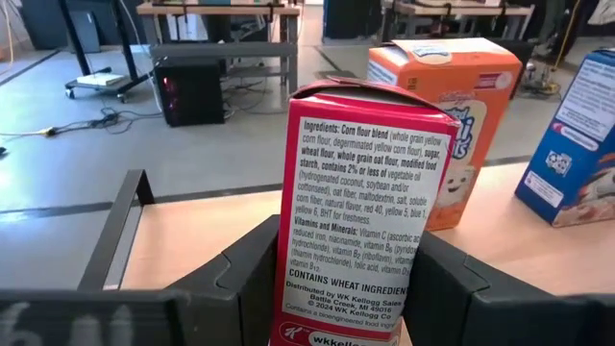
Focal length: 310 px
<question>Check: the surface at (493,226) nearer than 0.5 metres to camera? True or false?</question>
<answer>True</answer>
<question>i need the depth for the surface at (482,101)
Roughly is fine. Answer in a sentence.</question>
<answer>Looking through the camera, the surface at (482,101) is about 0.2 metres away.</answer>
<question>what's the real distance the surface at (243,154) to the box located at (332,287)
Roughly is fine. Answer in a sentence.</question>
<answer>distance from the surface at (243,154) to the box located at (332,287) is roughly 2.3 metres</answer>
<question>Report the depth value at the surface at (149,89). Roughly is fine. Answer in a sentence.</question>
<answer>The picture puts the surface at (149,89) at a depth of 3.2 metres.</answer>
